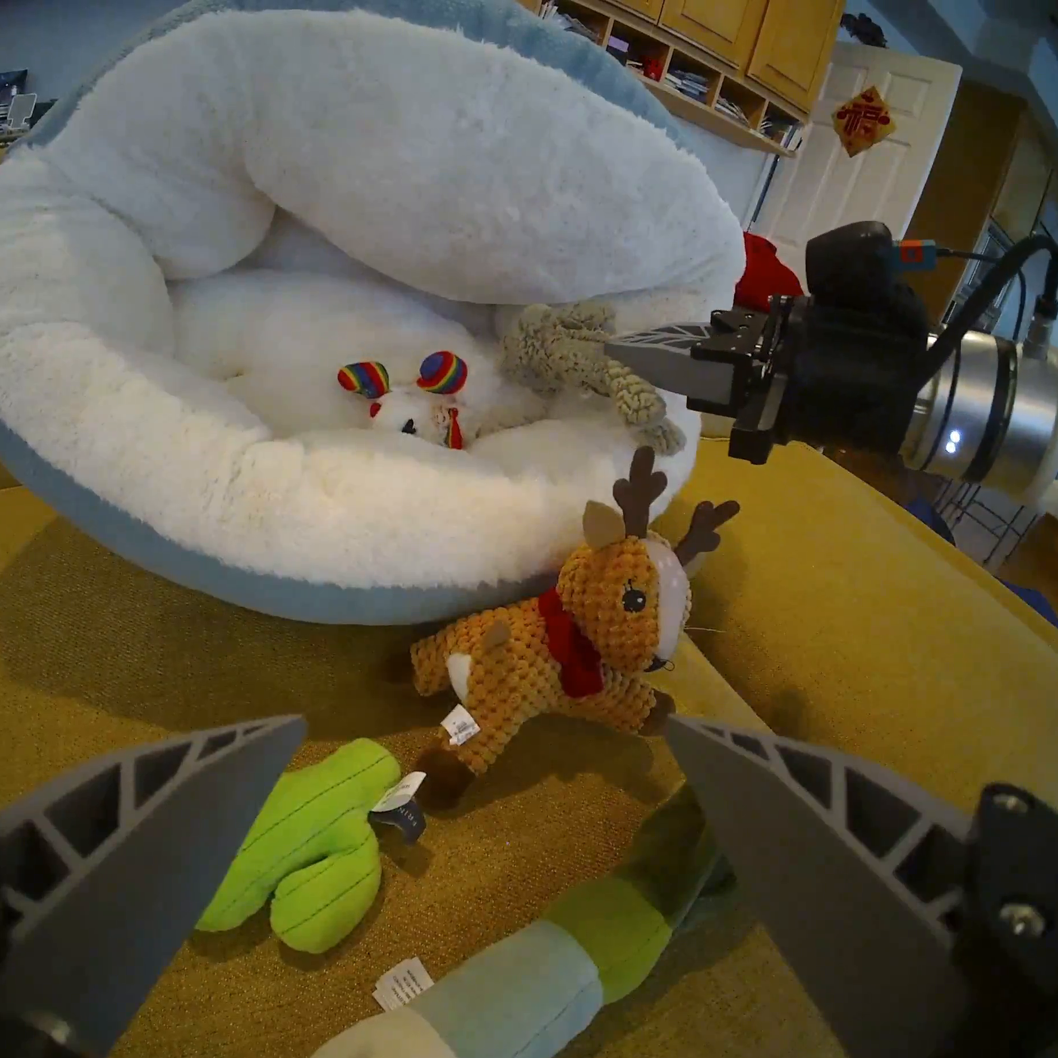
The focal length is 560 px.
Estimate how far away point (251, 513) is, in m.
0.247
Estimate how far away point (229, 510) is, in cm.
24.4
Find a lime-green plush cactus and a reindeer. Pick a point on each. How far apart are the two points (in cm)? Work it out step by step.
Lime-green plush cactus: at (308, 853), depth ≈ 21.0 cm
Reindeer: at (574, 651), depth ≈ 27.9 cm
Difference across the image ≈ 13.5 cm
Depth difference = 27.9 - 21.0 = 6.9 cm
Straight-line distance = sqrt(difference across the image^2 + depth difference^2) = sqrt(13.5^2 + 6.9^2) = 15.2 cm
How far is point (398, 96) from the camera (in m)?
0.247
